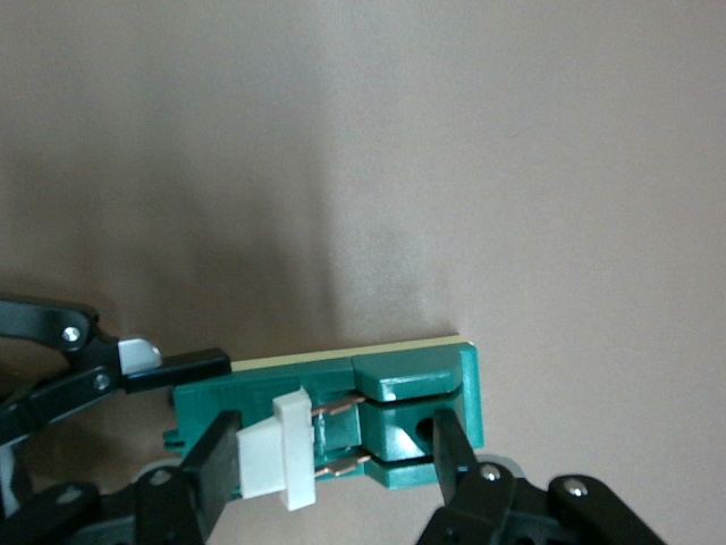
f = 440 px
- Counting objects from the left edge of the photo, would the switch near [414, 380] be counted before the white lever near [277, 447]?
[a] yes
[b] no
- [b]
- As a shutter curtain closes across the frame starting from the left, which is hidden last, the switch near [414, 380] or the white lever near [277, 447]?
[a] the switch
[b] the white lever
- [a]
